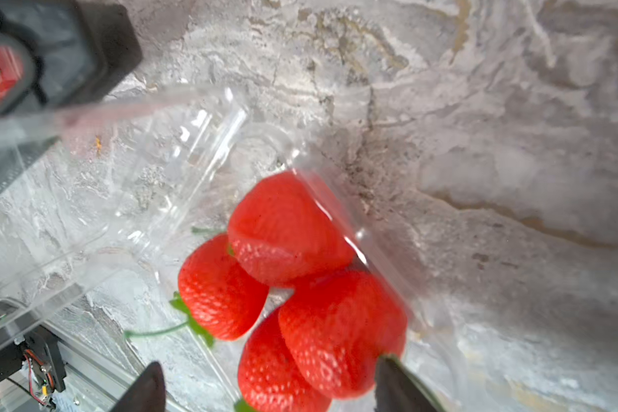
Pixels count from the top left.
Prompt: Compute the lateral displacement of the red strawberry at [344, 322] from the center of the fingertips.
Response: right by 21 millimeters

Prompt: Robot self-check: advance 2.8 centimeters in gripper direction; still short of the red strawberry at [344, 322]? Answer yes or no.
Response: no

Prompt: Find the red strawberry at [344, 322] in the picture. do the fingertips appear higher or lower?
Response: lower

